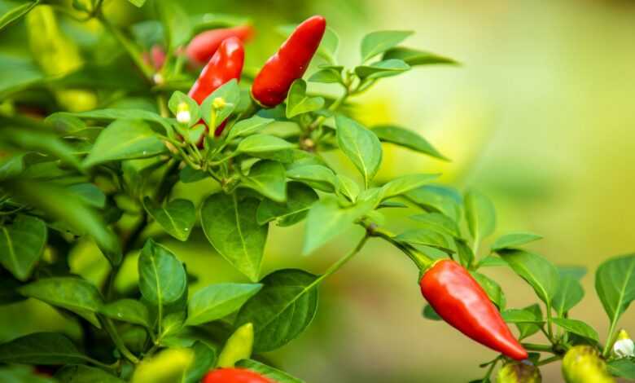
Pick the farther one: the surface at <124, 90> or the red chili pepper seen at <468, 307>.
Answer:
The surface at <124, 90>, by depth.
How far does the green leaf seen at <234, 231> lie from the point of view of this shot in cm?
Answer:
40.7 centimeters from the camera.
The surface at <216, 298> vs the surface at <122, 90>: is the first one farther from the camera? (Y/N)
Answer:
N
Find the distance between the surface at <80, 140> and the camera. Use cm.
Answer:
It's 41.2 centimeters away.
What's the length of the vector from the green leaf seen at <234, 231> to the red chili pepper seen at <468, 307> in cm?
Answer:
roughly 7.8 centimeters
